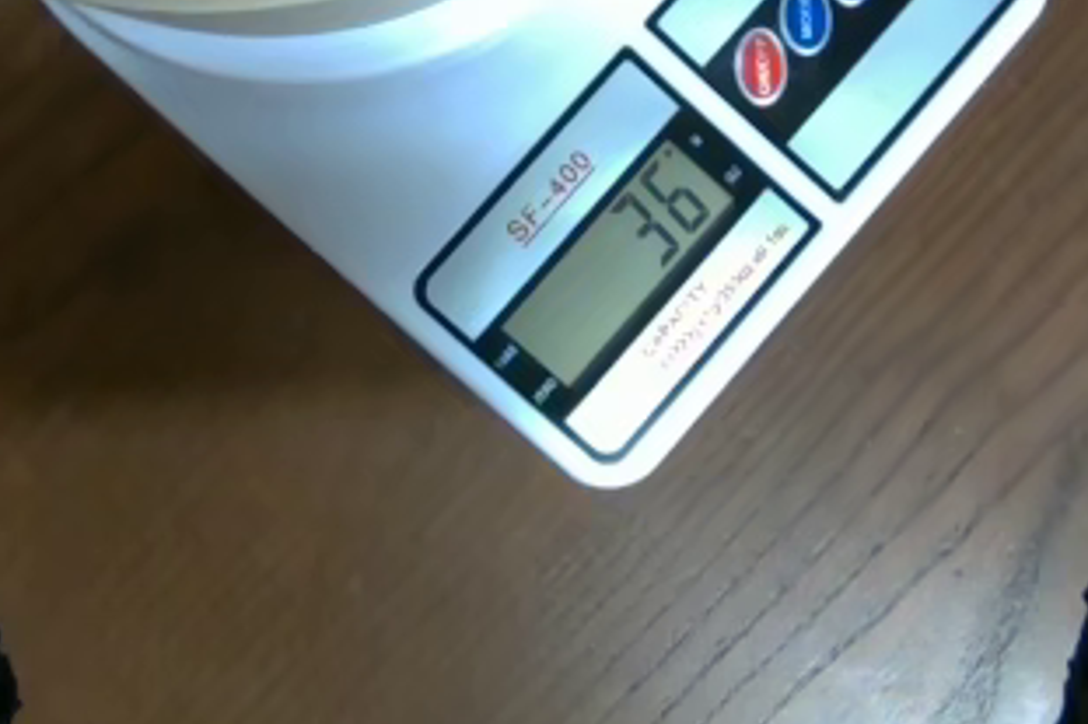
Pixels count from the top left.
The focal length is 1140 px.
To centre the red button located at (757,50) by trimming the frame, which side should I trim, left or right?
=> left
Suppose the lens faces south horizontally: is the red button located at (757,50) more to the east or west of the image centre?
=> west
